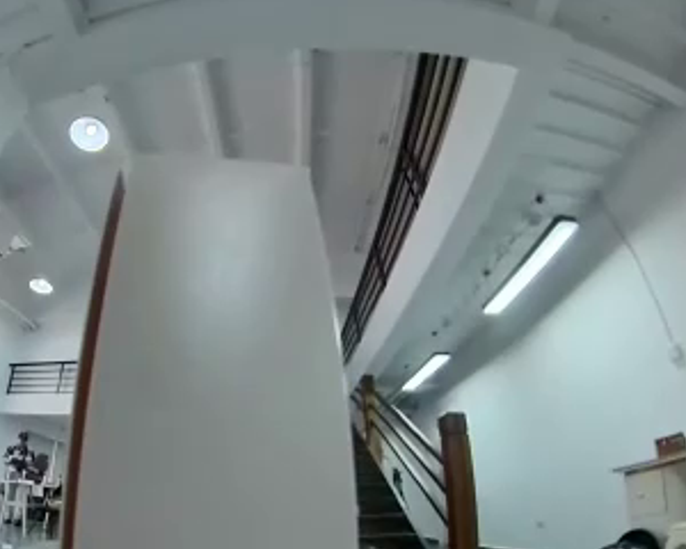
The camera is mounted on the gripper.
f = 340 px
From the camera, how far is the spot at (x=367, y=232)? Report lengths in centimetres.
Roughly 829cm.

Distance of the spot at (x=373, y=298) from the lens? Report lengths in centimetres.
Roughly 488cm.

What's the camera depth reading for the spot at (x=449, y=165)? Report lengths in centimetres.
About 254cm.

